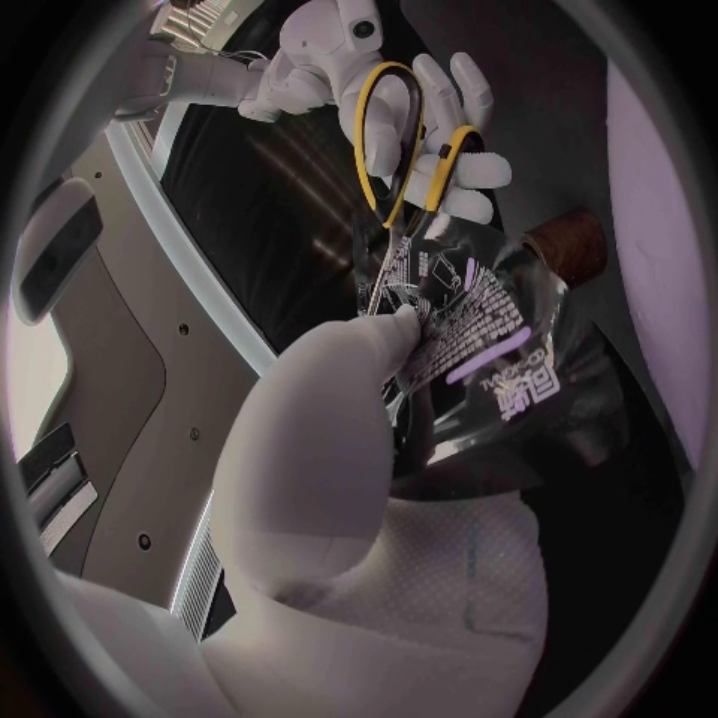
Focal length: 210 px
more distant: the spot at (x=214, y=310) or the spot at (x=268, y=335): spot at (x=268, y=335)
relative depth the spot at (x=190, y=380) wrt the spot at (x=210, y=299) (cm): -18.6
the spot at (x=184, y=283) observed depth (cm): 104.5
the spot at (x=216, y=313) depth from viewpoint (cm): 121.5
